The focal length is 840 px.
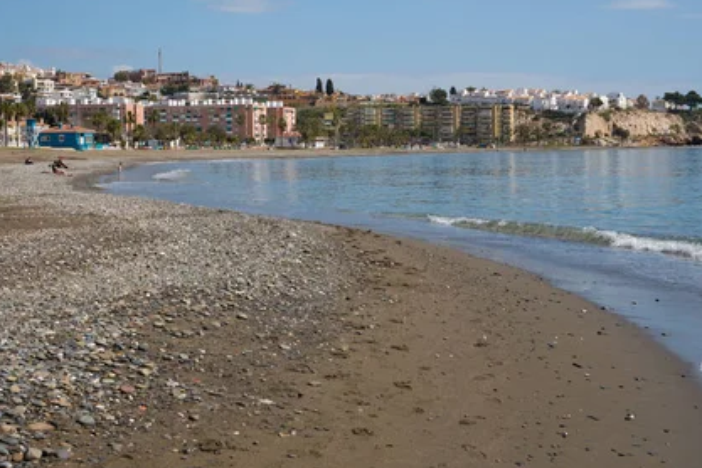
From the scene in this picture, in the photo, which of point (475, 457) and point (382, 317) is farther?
point (382, 317)

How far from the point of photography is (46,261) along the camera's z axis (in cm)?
1333

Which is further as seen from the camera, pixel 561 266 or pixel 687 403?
pixel 561 266

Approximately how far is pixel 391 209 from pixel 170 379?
27.7 meters

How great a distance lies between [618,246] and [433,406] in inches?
627

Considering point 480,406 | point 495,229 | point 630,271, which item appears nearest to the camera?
point 480,406

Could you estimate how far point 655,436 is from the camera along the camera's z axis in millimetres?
7475

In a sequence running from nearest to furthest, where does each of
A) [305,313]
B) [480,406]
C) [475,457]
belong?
[475,457], [480,406], [305,313]

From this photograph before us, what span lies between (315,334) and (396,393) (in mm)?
2103

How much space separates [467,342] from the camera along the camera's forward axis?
10.6 meters

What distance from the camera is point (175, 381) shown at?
756 centimetres

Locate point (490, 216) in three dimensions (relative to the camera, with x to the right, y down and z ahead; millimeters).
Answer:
(5286, -679, 32085)

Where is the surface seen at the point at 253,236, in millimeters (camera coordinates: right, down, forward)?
(-2230, 56, 19162)

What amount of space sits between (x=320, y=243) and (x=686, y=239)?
1097cm

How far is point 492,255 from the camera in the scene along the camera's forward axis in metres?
20.3

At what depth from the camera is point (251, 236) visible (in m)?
19.1

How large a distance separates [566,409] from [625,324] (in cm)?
471

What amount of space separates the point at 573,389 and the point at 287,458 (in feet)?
12.3

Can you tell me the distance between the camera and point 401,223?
2891cm

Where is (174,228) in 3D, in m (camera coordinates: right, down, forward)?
(-4.33, -0.14, 20.49)

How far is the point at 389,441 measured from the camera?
22.6 ft

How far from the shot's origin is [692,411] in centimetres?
825

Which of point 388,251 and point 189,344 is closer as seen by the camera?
point 189,344
